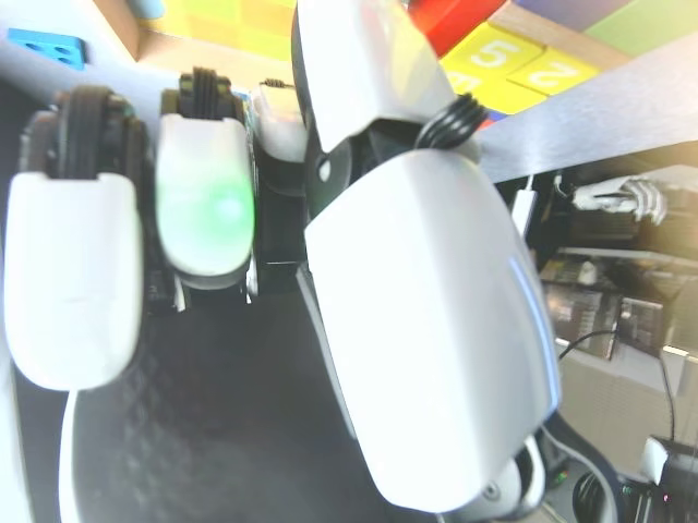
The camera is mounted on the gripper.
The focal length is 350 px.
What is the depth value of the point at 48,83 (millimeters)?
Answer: 320 mm
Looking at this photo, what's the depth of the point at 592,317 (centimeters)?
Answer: 162.4 cm
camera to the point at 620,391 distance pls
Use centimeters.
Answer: 150.4 cm
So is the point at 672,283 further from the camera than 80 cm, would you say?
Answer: yes
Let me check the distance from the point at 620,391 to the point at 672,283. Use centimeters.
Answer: 52.2 cm
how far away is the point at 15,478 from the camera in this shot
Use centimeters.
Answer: 35.7 cm
